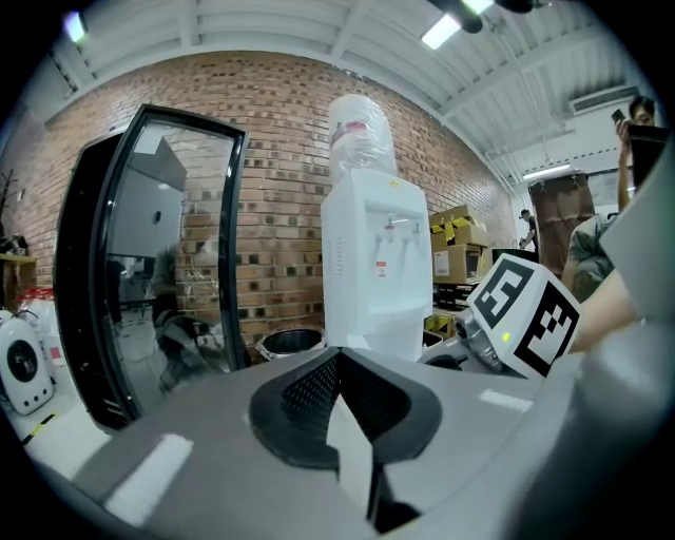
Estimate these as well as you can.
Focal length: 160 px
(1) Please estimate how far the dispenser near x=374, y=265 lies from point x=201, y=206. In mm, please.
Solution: 507mm
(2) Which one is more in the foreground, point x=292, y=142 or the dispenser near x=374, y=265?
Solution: The dispenser near x=374, y=265
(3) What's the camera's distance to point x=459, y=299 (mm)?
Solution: 797mm
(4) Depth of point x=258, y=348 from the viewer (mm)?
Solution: 468mm
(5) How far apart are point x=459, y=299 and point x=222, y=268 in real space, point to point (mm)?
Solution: 1125mm
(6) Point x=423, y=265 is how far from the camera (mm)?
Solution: 490mm
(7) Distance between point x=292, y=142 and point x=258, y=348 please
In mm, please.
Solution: 986mm
